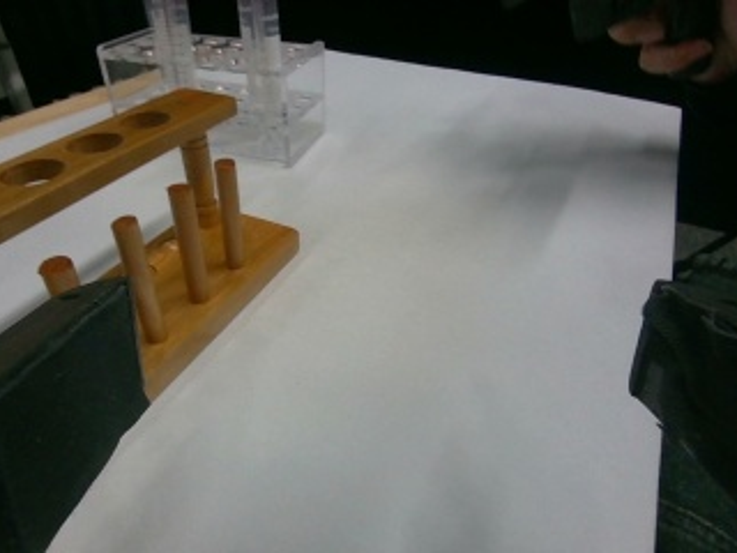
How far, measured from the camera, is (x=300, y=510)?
0.556 feet

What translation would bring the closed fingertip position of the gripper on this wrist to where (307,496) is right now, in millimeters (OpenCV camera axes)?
(-25, 71, 61)

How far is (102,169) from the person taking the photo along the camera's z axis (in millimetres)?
185

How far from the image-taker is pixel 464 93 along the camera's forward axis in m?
0.532

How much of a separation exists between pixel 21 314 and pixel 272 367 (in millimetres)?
133

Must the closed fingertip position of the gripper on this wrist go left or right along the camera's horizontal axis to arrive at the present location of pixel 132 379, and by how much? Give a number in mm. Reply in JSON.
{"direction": "left", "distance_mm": 42}

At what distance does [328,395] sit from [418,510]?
0.059m

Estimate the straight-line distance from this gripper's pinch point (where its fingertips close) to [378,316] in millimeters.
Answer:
138

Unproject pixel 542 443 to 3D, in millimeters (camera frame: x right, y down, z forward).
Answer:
(66, 64, 195)

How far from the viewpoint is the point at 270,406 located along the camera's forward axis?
20.3cm

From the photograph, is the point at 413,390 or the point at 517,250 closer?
the point at 413,390

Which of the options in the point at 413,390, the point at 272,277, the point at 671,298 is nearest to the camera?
the point at 671,298

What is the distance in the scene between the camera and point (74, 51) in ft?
6.793

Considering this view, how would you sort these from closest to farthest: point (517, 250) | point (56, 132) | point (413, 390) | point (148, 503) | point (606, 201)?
point (148, 503) < point (413, 390) < point (517, 250) < point (606, 201) < point (56, 132)

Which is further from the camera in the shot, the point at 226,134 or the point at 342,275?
the point at 226,134

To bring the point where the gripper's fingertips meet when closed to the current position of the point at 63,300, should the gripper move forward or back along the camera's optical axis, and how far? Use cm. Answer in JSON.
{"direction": "back", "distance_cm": 3.9}

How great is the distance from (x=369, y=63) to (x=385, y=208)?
0.351 m

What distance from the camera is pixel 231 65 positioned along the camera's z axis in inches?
13.77

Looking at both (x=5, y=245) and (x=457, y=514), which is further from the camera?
(x=5, y=245)

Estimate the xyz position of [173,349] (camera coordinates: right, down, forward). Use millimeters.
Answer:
(-82, 31, 206)

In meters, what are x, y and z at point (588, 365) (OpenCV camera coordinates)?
(0.098, 0.040, 0.229)

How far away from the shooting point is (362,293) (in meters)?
0.265

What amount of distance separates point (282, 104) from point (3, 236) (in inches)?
9.06

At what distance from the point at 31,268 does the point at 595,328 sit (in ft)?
0.986

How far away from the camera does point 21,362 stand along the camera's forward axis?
57 millimetres

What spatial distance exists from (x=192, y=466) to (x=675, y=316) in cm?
16.3

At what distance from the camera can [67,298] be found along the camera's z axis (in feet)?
0.248
